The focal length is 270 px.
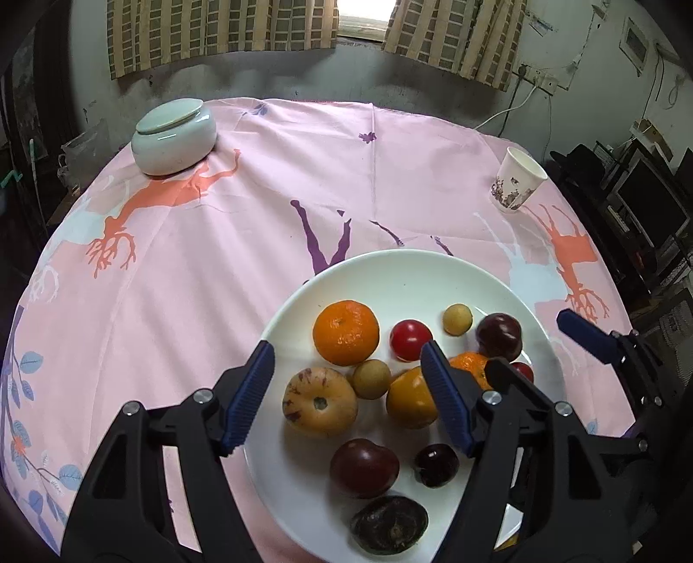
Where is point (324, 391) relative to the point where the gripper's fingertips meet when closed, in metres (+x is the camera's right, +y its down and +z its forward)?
(-0.012, 0.033, 0.013)

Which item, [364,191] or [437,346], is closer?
[437,346]

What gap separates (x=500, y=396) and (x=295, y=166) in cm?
33.4

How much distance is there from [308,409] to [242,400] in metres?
0.07

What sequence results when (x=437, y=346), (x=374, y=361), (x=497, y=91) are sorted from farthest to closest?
(x=497, y=91), (x=374, y=361), (x=437, y=346)

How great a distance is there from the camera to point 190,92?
28.68 inches

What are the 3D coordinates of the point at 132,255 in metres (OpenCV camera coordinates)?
(-0.228, -0.021, 0.216)

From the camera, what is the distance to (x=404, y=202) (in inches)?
12.32

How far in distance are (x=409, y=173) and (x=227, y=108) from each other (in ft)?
1.28

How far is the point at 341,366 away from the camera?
166mm

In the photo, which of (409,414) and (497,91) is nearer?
(409,414)

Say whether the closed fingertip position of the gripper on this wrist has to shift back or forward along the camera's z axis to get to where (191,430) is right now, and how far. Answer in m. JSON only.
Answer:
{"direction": "back", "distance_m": 0.073}

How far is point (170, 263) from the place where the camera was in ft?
0.71

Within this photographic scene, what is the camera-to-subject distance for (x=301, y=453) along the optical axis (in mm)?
144

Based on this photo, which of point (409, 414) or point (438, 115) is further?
point (438, 115)

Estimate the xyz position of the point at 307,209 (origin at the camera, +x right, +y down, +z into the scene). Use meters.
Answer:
(-0.040, -0.067, 0.267)

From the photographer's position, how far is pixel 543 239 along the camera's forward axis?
30.9 cm

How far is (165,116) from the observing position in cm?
24.9

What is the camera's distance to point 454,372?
92 mm

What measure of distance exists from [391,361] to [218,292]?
0.500 ft

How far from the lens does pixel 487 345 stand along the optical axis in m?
0.18

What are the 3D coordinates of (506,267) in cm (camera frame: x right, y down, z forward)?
(18.9, -0.9, 27.3)

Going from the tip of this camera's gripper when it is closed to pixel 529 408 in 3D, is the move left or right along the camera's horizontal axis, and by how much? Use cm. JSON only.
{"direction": "right", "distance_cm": 7.6}

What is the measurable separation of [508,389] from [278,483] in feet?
0.45

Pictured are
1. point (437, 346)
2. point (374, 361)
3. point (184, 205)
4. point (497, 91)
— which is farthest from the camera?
point (497, 91)

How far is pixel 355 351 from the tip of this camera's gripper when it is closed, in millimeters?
37

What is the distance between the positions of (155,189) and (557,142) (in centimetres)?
147.9
